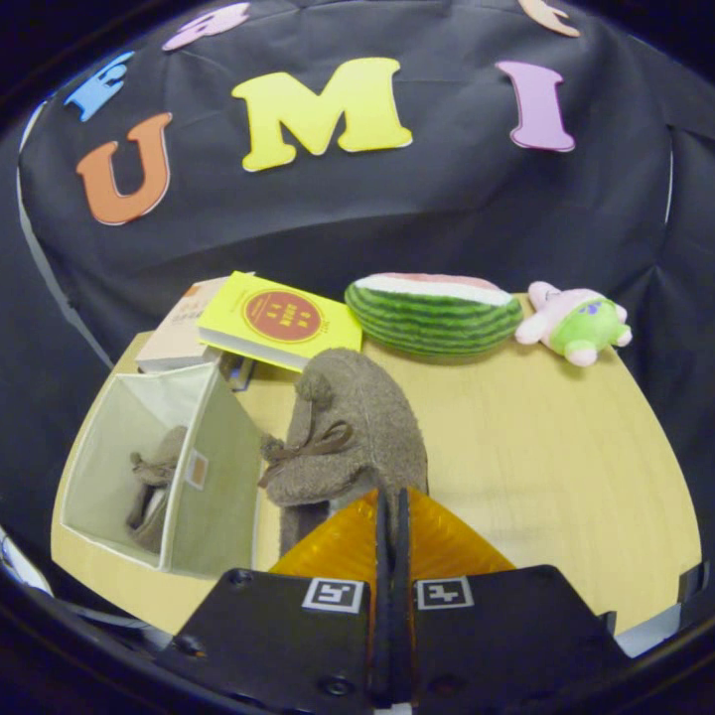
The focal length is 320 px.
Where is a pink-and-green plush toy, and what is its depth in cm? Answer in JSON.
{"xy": [575, 321], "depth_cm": 42.6}
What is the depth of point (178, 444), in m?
0.376
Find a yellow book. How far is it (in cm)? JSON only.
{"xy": [266, 321], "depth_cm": 48.1}
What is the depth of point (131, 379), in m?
0.336
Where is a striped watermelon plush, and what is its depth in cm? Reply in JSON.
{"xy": [439, 316], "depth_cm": 44.9}
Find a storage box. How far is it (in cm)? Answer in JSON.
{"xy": [147, 403], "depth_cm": 37.4}
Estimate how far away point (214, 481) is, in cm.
28.9
